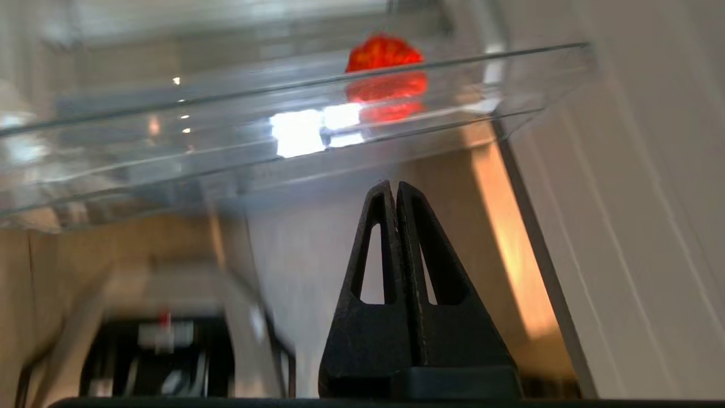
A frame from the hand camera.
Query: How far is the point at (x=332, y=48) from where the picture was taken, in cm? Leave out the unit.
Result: 46.3
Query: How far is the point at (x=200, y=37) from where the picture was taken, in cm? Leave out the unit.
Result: 44.0
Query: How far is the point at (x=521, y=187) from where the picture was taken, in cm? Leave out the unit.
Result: 41.5
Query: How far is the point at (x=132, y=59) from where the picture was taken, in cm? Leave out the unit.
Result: 42.7
